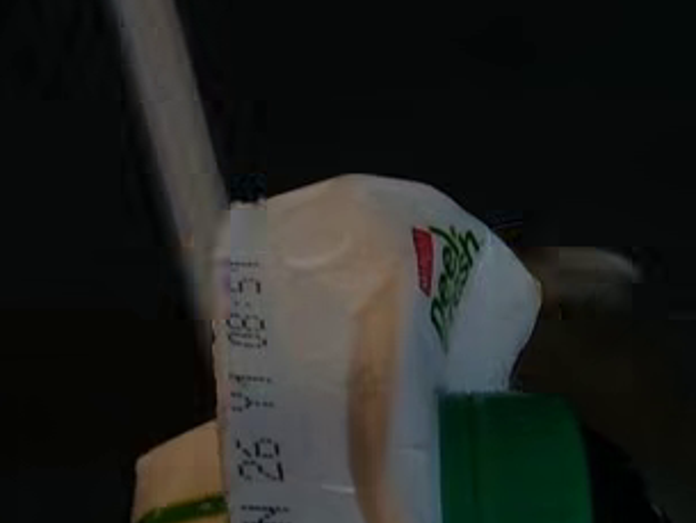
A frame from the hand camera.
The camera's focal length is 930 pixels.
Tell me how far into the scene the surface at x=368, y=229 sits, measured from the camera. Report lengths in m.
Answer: 0.09 m
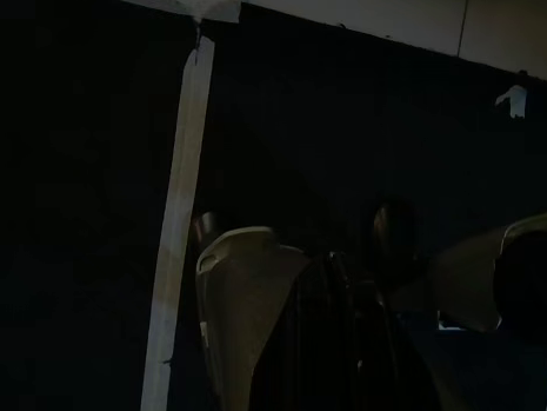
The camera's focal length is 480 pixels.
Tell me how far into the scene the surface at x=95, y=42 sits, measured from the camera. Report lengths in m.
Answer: 0.61 m
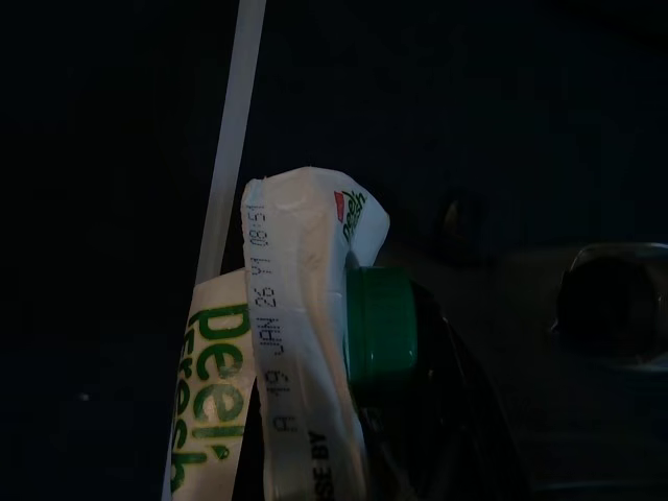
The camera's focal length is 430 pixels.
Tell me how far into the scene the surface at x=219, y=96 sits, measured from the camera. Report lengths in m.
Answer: 0.55 m
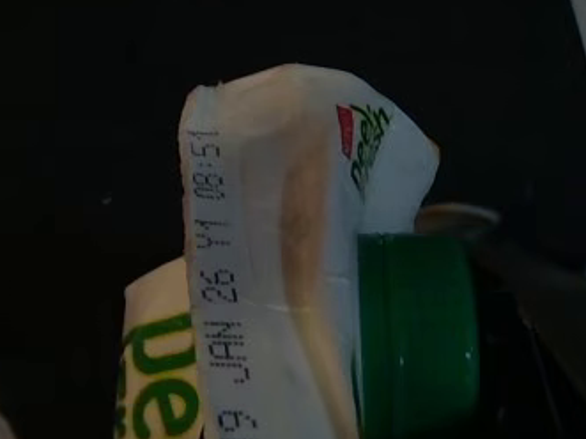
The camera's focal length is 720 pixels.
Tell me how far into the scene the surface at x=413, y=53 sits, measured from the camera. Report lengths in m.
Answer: 0.61 m
